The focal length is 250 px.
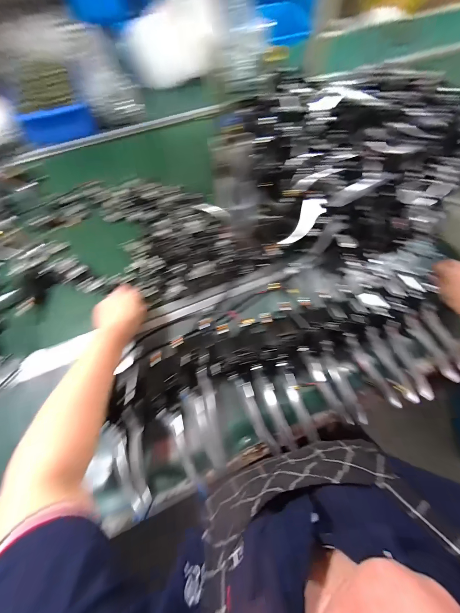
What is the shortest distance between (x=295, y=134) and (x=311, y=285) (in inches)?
16.61

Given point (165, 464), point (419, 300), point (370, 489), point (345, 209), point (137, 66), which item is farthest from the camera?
point (137, 66)

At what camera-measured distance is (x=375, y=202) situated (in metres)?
0.526

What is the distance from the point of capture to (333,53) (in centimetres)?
158.0

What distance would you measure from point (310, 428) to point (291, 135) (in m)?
0.687

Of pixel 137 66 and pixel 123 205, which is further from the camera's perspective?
pixel 137 66

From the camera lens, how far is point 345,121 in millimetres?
682

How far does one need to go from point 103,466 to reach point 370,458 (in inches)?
15.17

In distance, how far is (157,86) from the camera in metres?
1.001

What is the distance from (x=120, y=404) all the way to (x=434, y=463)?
0.693 m

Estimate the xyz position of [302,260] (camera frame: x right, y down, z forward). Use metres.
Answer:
(0.154, -0.099, 0.542)

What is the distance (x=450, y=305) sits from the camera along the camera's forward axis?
18.98 inches

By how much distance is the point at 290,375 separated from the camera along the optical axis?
0.451m

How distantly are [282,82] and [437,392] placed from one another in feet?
3.489

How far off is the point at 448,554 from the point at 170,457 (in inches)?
13.14

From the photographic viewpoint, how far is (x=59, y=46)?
3.380 feet

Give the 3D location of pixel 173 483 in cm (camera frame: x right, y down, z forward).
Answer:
(-8.7, 27.3, 39.1)

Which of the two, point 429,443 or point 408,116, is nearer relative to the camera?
point 429,443

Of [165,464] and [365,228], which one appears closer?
[165,464]

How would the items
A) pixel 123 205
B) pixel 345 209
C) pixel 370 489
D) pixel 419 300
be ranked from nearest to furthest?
pixel 370 489 < pixel 419 300 < pixel 345 209 < pixel 123 205

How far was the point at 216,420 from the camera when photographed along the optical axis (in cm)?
41.7

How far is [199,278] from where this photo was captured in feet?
1.745

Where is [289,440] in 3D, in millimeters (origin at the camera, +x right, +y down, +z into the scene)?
(96, 217, 410)
